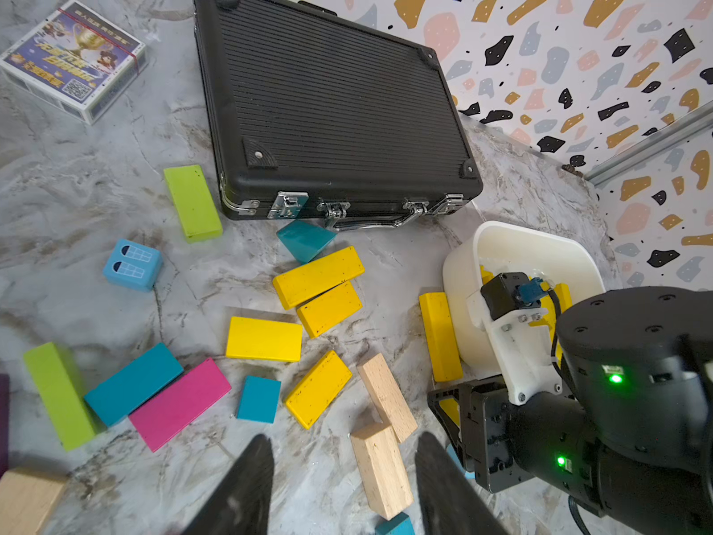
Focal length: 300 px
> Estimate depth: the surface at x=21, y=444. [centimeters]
17.2
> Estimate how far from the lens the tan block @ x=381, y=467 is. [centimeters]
24.0
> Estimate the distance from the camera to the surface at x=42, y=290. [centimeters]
20.0
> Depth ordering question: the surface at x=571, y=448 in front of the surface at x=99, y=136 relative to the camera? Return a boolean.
true
